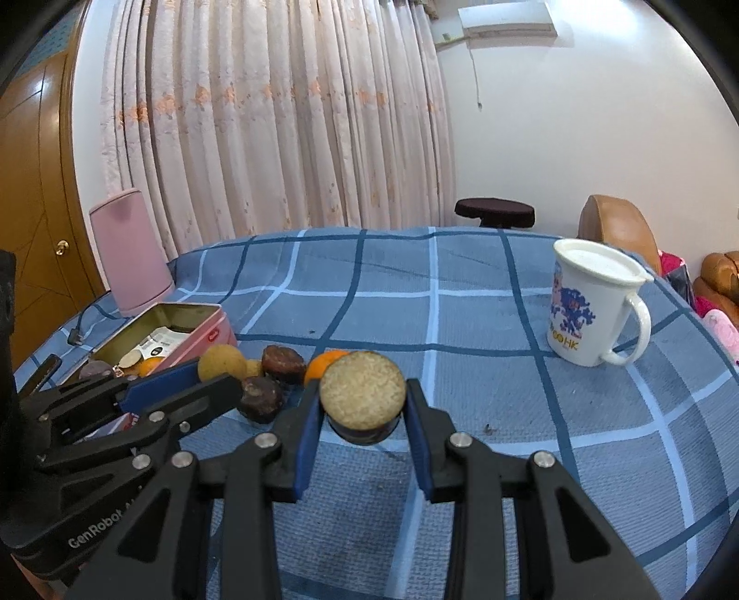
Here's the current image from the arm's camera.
How far away from the viewer does the spot at pixel x=332, y=452 sit?
Answer:
17.0 centimeters
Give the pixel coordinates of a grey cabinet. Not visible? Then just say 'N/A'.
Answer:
N/A
At which pixel can you see a blue checked cloth, and how far away, in centimeters? Not visible? Then just say 'N/A'.
Answer:
x=462, y=314, 28.8 centimeters
Please tell me the depth of the spot at pixel x=163, y=218 as seen from the camera.
Answer:
85.6 centimeters
